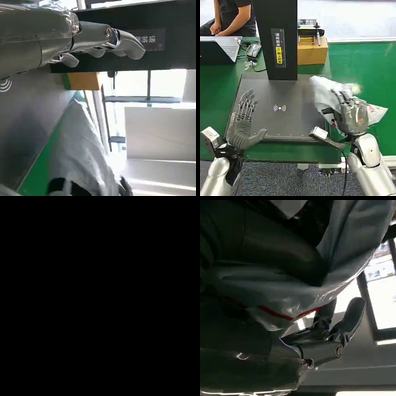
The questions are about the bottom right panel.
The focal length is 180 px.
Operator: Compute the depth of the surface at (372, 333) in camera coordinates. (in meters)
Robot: Approximately 2.756 m.
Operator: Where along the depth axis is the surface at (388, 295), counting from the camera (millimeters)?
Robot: Maybe 2649 mm.
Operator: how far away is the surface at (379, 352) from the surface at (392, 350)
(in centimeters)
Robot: It comes to 20.7 cm.
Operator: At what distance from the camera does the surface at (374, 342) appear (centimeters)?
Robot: About 274.6 cm.
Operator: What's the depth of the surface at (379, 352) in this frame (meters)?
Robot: Around 2.711 m.
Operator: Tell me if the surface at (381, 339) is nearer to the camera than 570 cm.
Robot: yes
